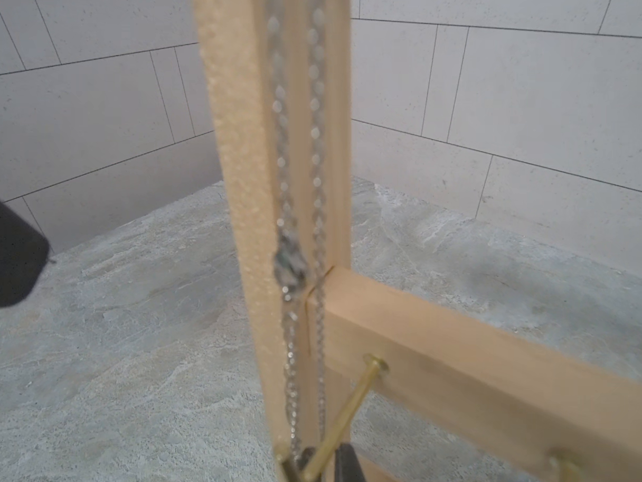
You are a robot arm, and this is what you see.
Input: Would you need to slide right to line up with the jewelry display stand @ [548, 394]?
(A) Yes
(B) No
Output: A
